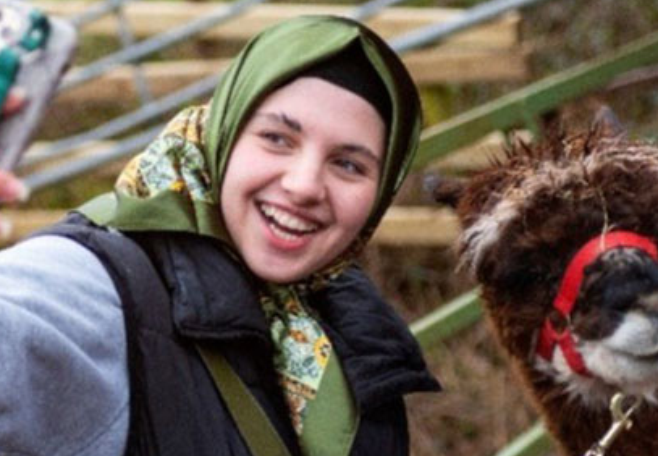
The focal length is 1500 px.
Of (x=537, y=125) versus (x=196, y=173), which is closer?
(x=196, y=173)

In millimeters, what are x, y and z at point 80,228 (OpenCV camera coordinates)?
(-301, 1, 1817)

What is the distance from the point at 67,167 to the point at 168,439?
14.2ft

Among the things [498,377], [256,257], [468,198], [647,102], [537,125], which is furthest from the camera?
[647,102]

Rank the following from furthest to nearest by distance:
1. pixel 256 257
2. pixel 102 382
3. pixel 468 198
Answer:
pixel 468 198 → pixel 256 257 → pixel 102 382

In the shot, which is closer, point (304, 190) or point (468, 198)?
point (304, 190)

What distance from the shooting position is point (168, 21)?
6.78 meters

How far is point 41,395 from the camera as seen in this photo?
5.11 ft

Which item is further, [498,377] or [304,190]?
[498,377]

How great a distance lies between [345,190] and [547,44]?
6.33m

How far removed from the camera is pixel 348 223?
203 centimetres

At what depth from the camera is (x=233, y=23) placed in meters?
6.65

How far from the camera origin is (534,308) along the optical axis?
2652 millimetres

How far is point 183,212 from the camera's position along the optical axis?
6.33 feet

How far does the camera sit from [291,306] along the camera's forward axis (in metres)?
2.03

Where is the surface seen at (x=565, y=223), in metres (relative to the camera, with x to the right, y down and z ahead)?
(0.41, -0.01, 2.59)

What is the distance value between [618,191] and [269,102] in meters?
0.87

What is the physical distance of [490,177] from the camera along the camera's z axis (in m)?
2.76

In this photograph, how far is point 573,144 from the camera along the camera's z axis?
272 centimetres

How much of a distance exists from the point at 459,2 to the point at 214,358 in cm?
700

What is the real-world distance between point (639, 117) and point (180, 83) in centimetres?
241

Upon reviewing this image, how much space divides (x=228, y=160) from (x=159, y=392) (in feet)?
1.20

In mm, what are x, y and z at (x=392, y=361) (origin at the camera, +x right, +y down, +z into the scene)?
(86, 181, 2036)
